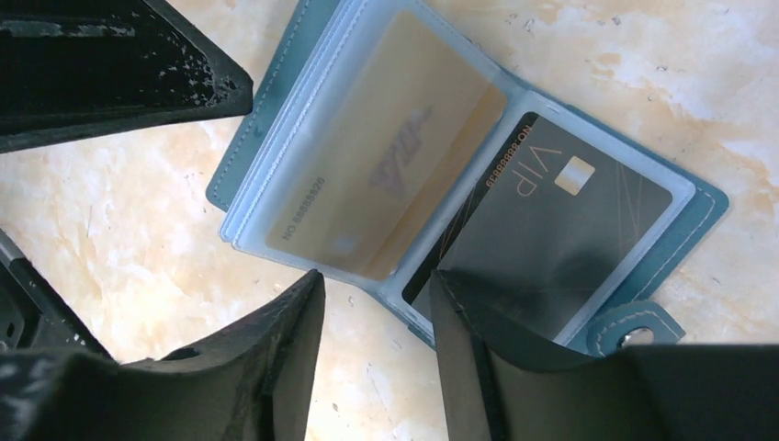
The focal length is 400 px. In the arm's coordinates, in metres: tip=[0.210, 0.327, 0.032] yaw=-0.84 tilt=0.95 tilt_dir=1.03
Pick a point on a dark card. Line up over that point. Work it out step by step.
Dark card: pixel (570, 220)
Spot straight below the gripper: (382, 276)
Error right in the image ≈ 0.066 m
Error up in the image ≈ 0.021 m
Image right, in the arm's axes = (cos(yaw), sin(yaw)) = (cos(-0.84), sin(-0.84)) = (0.667, -0.745)
Image up, in the arm's axes = (-sin(yaw), cos(yaw)) = (0.745, 0.667)
Move = error right × image right + error up × image up = 0.066 × (0.667, -0.745) + 0.021 × (0.745, 0.667) = (0.060, -0.035) m
Goal = tip + move = (0.210, 0.327) + (0.060, -0.035) = (0.270, 0.292) m
Distance to move = √(0.060² + (-0.035)²) = 0.069 m
Lined up to begin with (within 0.02 m)? 0.069 ≥ 0.02, so no
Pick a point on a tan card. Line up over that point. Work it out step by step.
Tan card: pixel (387, 155)
Spot straight below the gripper: (382, 276)
Error right in the image ≈ 0.015 m
Error up in the image ≈ 0.040 m
Image right, in the arm's axes = (cos(yaw), sin(yaw)) = (cos(-0.84), sin(-0.84)) = (0.667, -0.745)
Image up, in the arm's axes = (-sin(yaw), cos(yaw)) = (0.745, 0.667)
Move = error right × image right + error up × image up = 0.015 × (0.667, -0.745) + 0.040 × (0.745, 0.667) = (0.040, 0.016) m
Goal = tip + move = (0.210, 0.327) + (0.040, 0.016) = (0.250, 0.343) m
Distance to move = √(0.040² + 0.016²) = 0.043 m
Lined up to begin with (within 0.02 m)? 0.043 ≥ 0.02, so no
